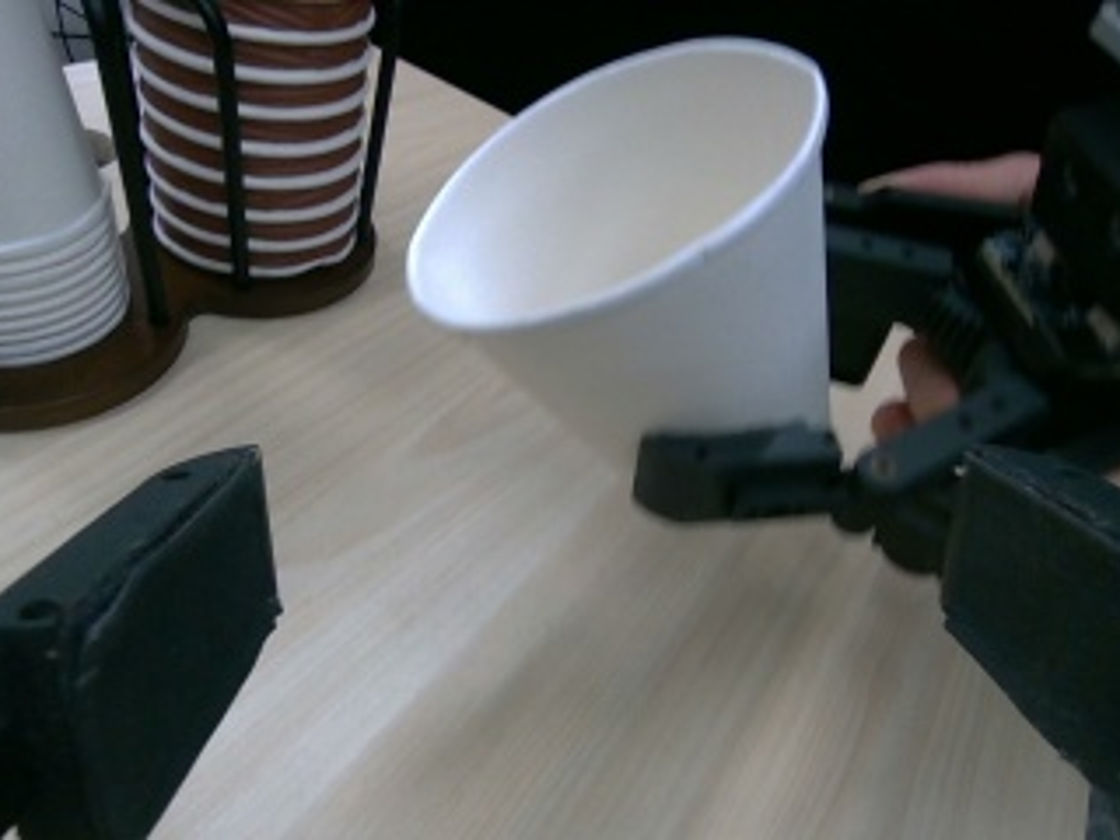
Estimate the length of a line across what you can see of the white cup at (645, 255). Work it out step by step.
True size ≈ 8.0 cm
Endpoints: (407, 258), (824, 253)
Apparent size = √((824 − 407)² + (258 − 253)²) = 417 px
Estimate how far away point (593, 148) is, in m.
0.170
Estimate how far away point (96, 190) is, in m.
0.253
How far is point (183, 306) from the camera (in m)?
0.303
